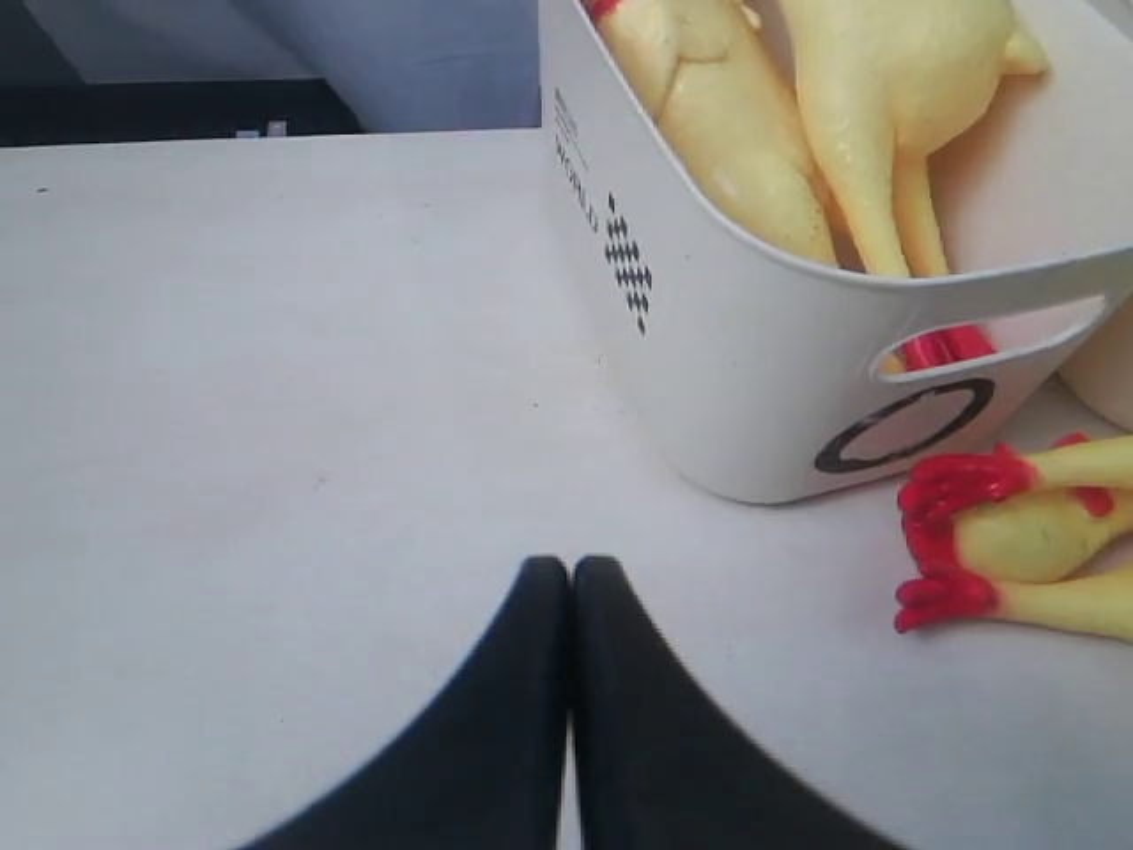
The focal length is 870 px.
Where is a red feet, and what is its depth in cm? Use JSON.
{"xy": [949, 594], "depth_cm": 30.7}
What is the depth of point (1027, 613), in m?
0.314
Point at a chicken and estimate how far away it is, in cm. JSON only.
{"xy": [1001, 526], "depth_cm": 30.9}
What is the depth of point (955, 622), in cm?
32.5
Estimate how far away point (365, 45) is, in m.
0.621
